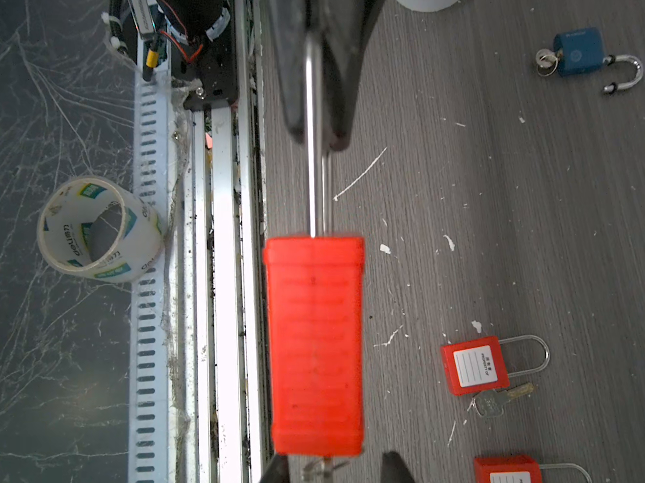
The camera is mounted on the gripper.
Prompt: Seen from the camera, does reaching the tape roll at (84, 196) from its right put the hand between the blue padlock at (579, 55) and the tape roll?
Response: Yes.

Prompt: To centre the tape roll in a zoomed-in view, which direction should the view window pan, right or left?
Response: Left.

Prompt: Which way should the camera pan to bring the blue padlock to the middle of the frame: left or right?
Response: Right.

